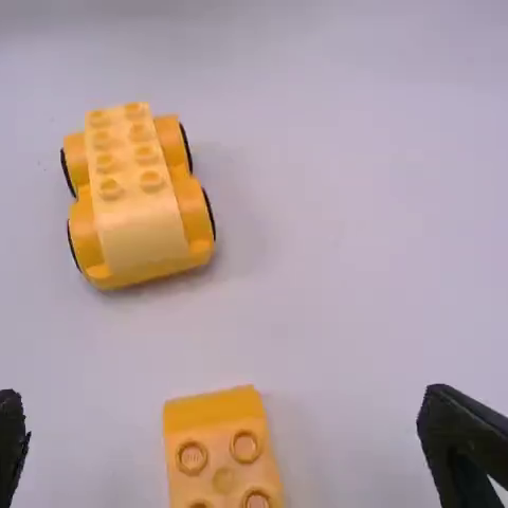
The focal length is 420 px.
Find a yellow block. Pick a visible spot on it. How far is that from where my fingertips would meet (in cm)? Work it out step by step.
Where the fingertips would meet: at (224, 411), depth ~ 9.5 cm
Yellow block: at (221, 465), depth ~ 12.2 cm
Ahead = object depth - fingertip depth = 12.2 - 9.5 = 2.7 cm
Right of the fingertips ~ -0.1 cm
Down from the fingertips ~ 2.6 cm
Straight-line distance = sqrt(ahead**2 + right**2 + down**2) = sqrt(2.7**2 + (-0.1)**2 + 2.6**2) = 3.7 cm
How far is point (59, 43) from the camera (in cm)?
31.9
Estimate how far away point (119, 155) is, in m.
0.179
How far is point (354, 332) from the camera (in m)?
0.169
